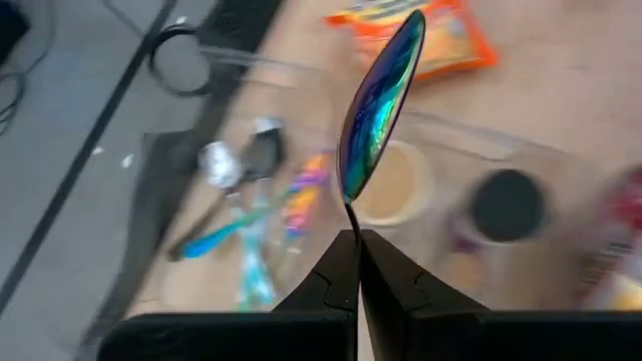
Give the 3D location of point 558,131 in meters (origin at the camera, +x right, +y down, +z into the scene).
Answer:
(0.221, -0.049, 0.303)

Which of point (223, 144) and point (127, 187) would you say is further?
point (127, 187)

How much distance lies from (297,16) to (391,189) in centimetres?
28.5

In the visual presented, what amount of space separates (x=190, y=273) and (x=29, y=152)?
176.9 cm

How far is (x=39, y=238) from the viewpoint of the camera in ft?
4.600

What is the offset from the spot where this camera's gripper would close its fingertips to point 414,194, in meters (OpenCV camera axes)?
(0.047, -0.013, 0.094)

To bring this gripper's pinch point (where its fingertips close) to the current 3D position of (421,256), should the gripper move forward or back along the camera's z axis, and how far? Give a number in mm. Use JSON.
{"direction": "forward", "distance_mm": 188}

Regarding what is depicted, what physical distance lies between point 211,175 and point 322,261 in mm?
291

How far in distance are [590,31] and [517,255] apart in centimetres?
23.7

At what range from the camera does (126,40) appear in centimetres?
159.6

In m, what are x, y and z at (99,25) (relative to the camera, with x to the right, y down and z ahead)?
(-1.155, -0.816, 1.657)

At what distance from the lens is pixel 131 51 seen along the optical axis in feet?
5.158

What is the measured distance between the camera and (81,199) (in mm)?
1398

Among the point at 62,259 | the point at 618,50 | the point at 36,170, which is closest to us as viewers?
the point at 618,50

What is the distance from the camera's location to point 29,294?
1323mm

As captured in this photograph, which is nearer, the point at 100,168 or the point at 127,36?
the point at 100,168

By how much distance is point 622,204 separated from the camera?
0.650ft

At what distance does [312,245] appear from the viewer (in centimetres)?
31.8

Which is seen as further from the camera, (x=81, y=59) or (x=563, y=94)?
(x=81, y=59)

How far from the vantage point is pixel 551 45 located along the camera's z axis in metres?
0.324

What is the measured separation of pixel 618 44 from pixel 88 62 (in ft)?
6.598

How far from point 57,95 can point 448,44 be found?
195.3cm

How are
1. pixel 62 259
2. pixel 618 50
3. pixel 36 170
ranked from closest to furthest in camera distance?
1. pixel 618 50
2. pixel 62 259
3. pixel 36 170

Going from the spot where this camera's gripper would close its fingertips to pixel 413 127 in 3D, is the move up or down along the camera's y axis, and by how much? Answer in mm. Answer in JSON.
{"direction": "up", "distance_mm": 76}

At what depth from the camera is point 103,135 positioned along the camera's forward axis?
1.467 metres

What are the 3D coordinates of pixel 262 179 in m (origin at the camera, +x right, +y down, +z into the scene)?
(-0.065, -0.004, 0.343)

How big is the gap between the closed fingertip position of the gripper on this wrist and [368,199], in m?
0.102
